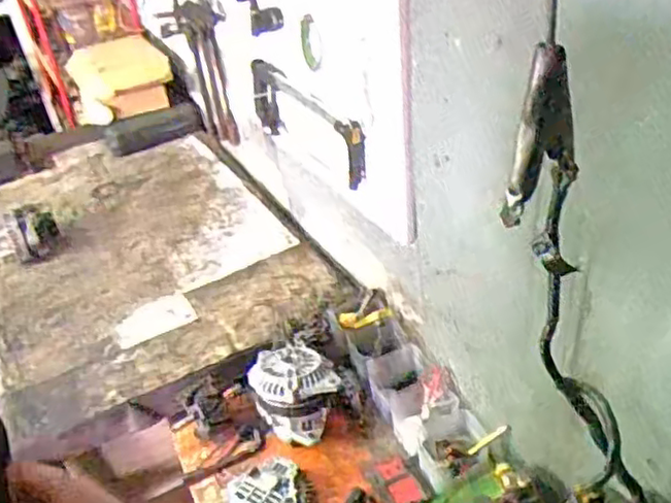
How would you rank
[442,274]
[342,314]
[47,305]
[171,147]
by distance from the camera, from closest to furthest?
[442,274] → [342,314] → [47,305] → [171,147]

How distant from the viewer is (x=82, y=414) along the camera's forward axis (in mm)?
1285

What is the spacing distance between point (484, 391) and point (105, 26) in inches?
65.09

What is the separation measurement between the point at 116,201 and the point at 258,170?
1.264 ft

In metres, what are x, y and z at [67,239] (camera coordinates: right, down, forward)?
(-0.626, -0.028, 1.639)

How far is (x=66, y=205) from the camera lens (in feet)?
6.050

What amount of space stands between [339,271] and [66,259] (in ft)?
2.071

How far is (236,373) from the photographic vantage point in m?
1.300

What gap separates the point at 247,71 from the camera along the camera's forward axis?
1.372 meters

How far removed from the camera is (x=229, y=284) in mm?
1536

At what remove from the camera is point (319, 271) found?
60.44 inches

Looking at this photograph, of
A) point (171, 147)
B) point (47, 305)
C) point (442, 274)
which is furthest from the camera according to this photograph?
point (171, 147)

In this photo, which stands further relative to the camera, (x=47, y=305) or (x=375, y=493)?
(x=47, y=305)

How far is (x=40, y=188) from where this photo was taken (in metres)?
1.880

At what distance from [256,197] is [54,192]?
1.820 feet

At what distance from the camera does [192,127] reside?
6.755 feet

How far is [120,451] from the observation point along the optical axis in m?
1.289

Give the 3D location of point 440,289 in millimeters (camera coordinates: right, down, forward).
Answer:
(181, 65, 1209)

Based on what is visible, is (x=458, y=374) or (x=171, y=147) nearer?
(x=458, y=374)

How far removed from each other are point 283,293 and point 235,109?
0.422 metres

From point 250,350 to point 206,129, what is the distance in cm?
94.5

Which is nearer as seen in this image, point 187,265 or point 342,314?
point 342,314

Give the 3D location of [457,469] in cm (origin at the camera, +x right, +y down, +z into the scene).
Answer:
(19.6, 35.2, 113.2)
